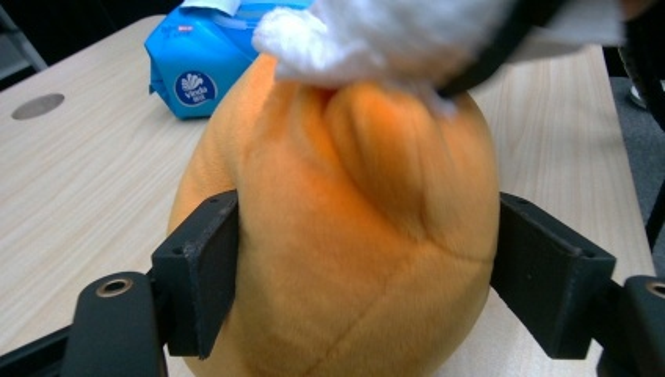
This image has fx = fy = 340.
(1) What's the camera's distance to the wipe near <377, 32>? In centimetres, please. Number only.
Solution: 6.7
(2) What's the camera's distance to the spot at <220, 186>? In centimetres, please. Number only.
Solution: 9.3
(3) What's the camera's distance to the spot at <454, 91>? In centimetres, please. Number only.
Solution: 7.6
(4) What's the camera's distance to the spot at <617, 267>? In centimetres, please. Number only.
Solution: 16.7
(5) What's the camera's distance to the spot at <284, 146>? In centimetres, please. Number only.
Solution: 7.6
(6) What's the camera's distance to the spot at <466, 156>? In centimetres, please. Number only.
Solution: 6.8
